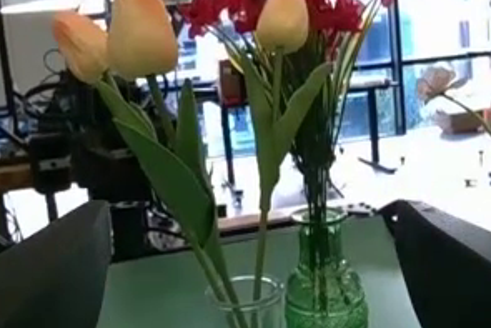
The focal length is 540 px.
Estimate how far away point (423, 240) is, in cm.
9.8
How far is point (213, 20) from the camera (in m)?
0.43
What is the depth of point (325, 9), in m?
0.38
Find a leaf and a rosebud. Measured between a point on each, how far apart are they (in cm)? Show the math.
Leaf: pixel (302, 100), depth ≈ 34.3 cm
Rosebud: pixel (79, 35), depth ≈ 31.7 cm
Gap across the image ≈ 14.0 cm
Depth gap = 34.3 - 31.7 = 2.6 cm
Straight-line distance = sqrt(gap across the image^2 + depth gap^2) = sqrt(14.0^2 + 2.6^2) = 14.2 cm
